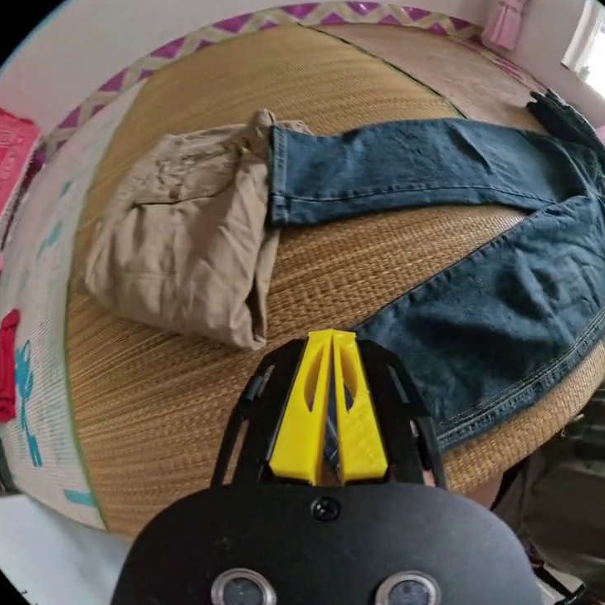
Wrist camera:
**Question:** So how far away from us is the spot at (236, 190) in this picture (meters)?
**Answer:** 0.332

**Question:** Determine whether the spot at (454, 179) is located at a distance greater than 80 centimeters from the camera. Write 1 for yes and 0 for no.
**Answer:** 0

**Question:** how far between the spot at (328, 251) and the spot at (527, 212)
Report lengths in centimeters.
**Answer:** 46.3

